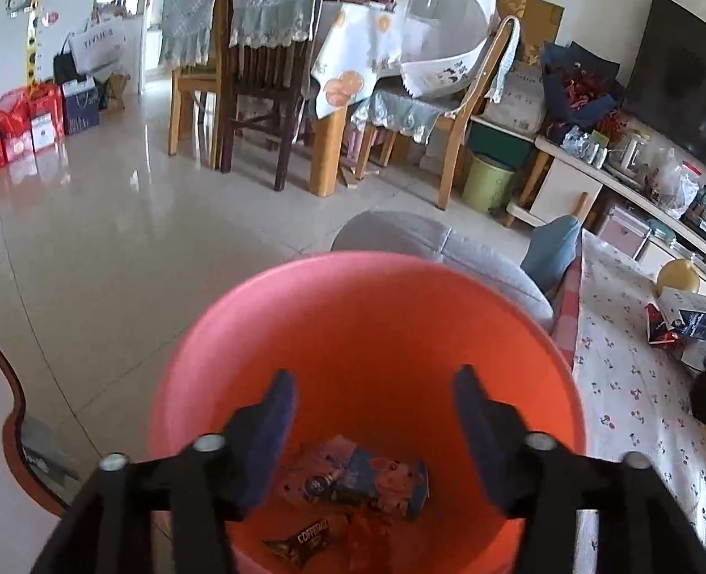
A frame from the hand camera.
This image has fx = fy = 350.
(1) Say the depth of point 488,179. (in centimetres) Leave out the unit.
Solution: 145.2
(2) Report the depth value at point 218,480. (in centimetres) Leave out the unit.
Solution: 6.7
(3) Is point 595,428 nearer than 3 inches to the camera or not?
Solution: no
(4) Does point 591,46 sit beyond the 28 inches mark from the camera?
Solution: yes
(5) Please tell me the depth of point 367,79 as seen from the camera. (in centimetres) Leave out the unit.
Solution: 108.0
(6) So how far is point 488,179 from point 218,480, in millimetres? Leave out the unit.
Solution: 1620
